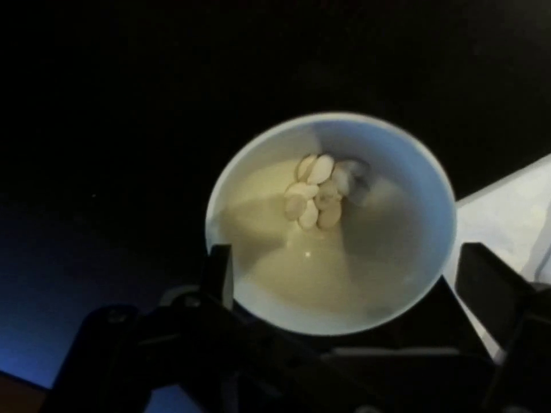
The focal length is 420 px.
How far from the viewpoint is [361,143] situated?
209 millimetres

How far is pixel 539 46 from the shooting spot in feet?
0.716

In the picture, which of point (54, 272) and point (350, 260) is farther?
point (54, 272)

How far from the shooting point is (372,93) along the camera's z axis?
232 millimetres

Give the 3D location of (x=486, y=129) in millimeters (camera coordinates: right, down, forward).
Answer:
(118, -43, 238)

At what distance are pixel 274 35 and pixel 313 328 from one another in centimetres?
15.5

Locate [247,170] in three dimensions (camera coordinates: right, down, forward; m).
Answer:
(-0.014, -0.018, 0.216)

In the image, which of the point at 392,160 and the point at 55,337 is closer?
the point at 392,160

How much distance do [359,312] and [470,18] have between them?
160mm

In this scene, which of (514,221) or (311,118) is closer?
(311,118)

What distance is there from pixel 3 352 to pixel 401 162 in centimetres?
34.2

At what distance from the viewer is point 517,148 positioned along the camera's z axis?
24.1 cm

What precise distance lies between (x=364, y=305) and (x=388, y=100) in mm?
112

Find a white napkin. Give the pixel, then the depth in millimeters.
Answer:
[524,235], 251 millimeters

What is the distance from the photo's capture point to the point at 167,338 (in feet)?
0.361

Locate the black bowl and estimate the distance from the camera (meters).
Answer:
(323, 279), 0.240 meters

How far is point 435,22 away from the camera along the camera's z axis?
0.215 meters

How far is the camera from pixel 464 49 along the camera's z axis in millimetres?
220

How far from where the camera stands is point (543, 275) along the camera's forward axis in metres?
0.257
